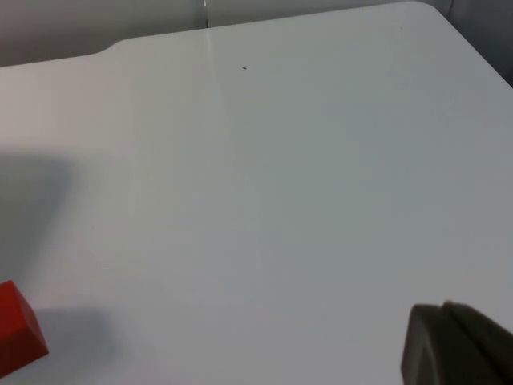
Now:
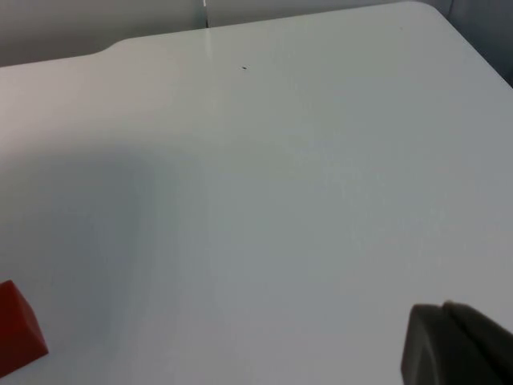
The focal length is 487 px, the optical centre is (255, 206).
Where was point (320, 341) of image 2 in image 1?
[320, 341]
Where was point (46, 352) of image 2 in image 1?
[47, 352]
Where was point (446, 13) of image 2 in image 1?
[445, 12]
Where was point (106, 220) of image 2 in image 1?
[106, 221]
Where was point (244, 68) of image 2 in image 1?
[244, 68]
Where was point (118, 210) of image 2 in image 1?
[118, 210]
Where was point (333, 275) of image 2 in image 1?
[333, 275]
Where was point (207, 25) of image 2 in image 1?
[207, 25]
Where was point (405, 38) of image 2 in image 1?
[405, 38]
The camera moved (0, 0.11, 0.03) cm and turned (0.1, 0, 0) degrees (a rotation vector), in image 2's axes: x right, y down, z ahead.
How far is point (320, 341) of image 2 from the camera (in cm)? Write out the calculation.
In image 1: (320, 341)
Lens distortion: small
With the camera's turn undone = (320, 341) rotated by (-0.1, 0, 0) degrees = (320, 342)
Disparity in y = 342 - 341 = 1 px, too small to triangulate
Depth by eye ≈ 40.8 cm
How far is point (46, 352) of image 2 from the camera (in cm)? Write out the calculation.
In image 1: (47, 352)
Lens distortion: small
With the camera's turn undone = (47, 352) rotated by (-0.1, 0, 0) degrees = (47, 353)
Disparity in x = 47 - 46 = 1 px, too small to triangulate
Depth by eye ≈ 40.4 cm
